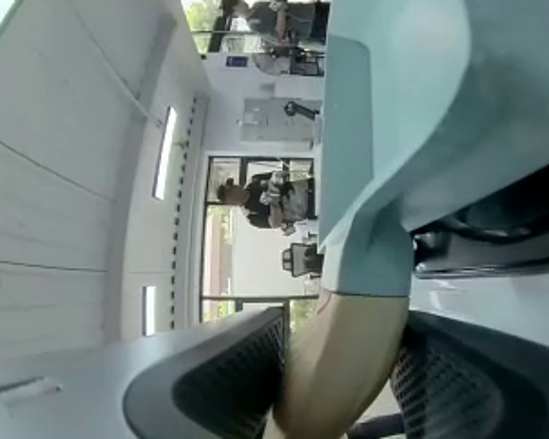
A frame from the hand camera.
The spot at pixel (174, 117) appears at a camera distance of 3.55 m.
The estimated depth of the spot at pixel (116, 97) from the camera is 2.80 m.
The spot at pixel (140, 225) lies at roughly 3.65 m from the camera.
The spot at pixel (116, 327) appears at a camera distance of 2.76 m.
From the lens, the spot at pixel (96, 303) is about 2.67 m away.
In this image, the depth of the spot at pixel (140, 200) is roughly 3.61 m.
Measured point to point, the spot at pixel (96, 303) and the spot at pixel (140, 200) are 1.43 m apart.
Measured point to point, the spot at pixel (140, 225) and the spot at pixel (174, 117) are 1.48 m apart.
